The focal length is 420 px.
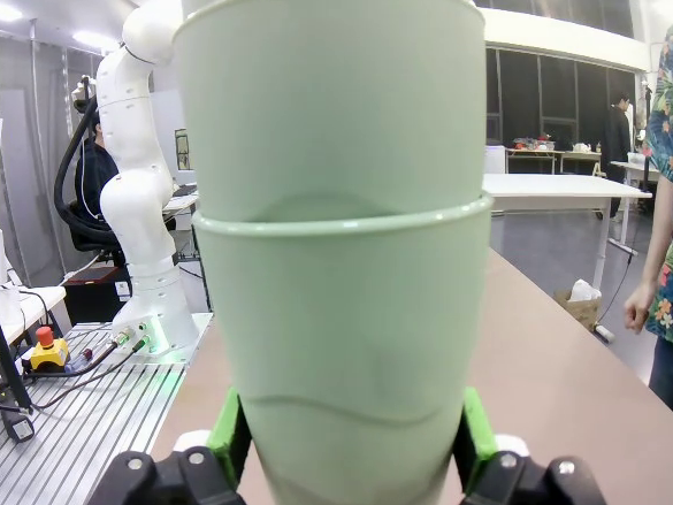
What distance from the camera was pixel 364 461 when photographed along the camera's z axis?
8.7 centimetres

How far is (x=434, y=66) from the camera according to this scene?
63 millimetres

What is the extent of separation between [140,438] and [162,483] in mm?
629

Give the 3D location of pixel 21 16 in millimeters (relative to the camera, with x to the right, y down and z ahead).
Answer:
(-2864, -2231, 2537)

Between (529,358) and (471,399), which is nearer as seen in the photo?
(471,399)

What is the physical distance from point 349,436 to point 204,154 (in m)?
0.066

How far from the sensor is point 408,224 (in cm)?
6.8

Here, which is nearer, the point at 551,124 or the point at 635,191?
the point at 635,191

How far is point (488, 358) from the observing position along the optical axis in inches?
20.36

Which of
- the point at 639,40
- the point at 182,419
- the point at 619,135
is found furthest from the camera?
the point at 639,40

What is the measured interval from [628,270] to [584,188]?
1774 mm

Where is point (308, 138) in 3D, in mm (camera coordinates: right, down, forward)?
(-4, -18, 64)

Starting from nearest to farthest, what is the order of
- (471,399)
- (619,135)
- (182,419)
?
(471,399), (182,419), (619,135)

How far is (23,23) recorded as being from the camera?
262.3 cm

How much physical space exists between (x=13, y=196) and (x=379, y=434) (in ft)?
12.866

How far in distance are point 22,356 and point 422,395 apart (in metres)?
1.065

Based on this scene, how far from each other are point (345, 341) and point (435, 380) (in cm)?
2.4

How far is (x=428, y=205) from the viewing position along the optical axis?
0.230 ft

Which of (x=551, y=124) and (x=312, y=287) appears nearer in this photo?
(x=312, y=287)

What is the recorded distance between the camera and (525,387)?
44.9 centimetres

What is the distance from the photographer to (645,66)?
5383 millimetres

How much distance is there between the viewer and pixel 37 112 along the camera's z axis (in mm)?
3081

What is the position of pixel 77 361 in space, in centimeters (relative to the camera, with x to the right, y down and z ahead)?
(-58.7, 24.2, 78.2)
